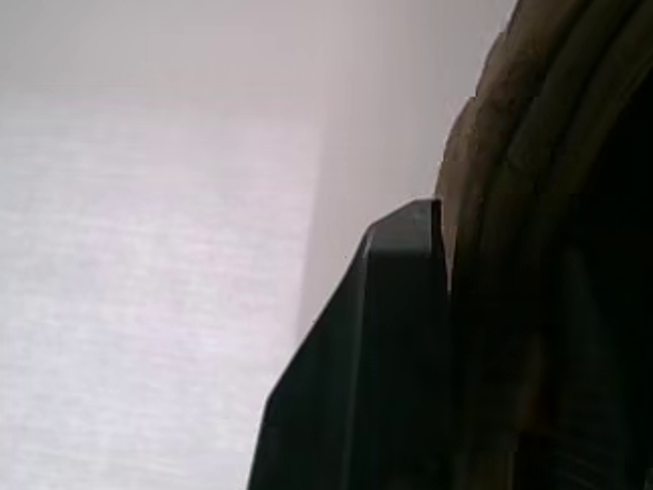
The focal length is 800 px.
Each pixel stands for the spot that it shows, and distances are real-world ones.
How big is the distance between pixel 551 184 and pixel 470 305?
0.051 feet

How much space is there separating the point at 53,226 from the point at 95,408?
0.16 meters

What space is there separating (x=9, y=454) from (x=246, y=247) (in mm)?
255

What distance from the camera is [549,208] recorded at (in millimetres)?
78

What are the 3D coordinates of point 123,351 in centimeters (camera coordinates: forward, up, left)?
(68.8, -8.7, 16.5)

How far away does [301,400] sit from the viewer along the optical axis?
69mm

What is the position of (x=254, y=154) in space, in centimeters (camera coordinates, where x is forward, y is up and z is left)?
(69.4, 7.9, 6.1)

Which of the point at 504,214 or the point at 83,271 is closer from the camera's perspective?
the point at 504,214

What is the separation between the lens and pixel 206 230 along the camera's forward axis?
0.69 meters

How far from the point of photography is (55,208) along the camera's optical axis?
2.371ft

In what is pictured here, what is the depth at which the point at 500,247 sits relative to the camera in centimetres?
8.0

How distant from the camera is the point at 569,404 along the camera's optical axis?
78 millimetres

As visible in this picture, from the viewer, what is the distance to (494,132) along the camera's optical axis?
3.00 inches

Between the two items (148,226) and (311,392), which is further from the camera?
(148,226)

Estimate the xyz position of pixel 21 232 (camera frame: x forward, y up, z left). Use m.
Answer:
(0.725, 0.012, 0.265)

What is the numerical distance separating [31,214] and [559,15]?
2.336ft

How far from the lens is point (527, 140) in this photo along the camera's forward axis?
7.5 cm

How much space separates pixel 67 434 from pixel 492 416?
652 mm

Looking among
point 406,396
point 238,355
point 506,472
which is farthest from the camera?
point 238,355

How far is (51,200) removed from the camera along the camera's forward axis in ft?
2.38

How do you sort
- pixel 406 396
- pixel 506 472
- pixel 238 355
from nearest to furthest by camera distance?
pixel 406 396 → pixel 506 472 → pixel 238 355

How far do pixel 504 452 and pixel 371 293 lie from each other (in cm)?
3.2

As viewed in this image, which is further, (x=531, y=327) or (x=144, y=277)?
(x=144, y=277)
